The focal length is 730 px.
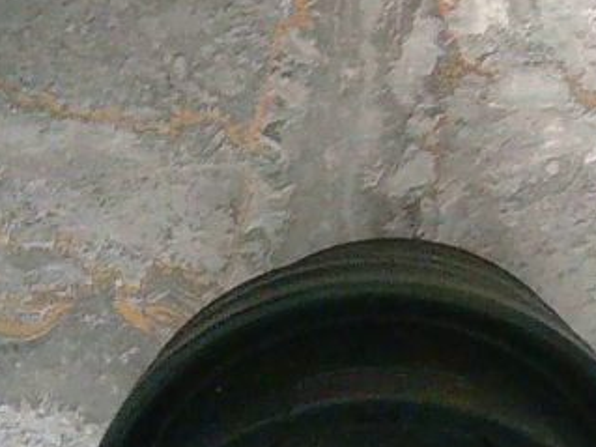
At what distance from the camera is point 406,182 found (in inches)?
6.02

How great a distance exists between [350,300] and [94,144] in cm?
8.6

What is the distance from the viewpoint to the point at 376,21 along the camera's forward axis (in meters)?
0.150

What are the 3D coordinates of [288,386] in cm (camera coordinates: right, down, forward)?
(-0.1, 2.0, 8.9)

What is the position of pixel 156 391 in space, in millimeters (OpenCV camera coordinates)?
(-19, 22, 99)

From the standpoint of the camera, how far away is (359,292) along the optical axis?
3.81 inches

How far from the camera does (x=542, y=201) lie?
0.148 metres

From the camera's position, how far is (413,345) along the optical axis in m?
0.093

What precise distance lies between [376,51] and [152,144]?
0.051 m

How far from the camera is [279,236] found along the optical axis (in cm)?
15.9

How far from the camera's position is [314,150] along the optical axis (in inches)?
6.11

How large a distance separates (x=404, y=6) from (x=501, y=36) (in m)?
0.020

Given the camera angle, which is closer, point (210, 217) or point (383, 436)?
point (383, 436)

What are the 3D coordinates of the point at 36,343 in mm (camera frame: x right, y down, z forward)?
(-58, 27, 171)

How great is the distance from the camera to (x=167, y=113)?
159 millimetres

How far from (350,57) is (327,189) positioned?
2.7cm

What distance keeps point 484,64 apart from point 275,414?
0.302 ft

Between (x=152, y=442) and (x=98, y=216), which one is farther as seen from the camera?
(x=98, y=216)

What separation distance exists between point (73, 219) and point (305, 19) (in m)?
0.065

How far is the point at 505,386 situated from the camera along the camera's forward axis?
0.290 ft
